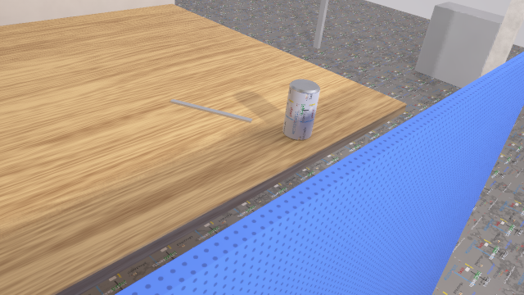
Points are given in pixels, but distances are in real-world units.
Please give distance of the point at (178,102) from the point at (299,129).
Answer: 12.0 inches.
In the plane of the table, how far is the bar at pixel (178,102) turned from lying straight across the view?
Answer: 18°.
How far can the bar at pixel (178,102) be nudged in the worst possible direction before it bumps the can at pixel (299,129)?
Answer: 3.0 inches.
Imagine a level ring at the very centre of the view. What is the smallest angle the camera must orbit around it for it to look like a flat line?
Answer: 32°.
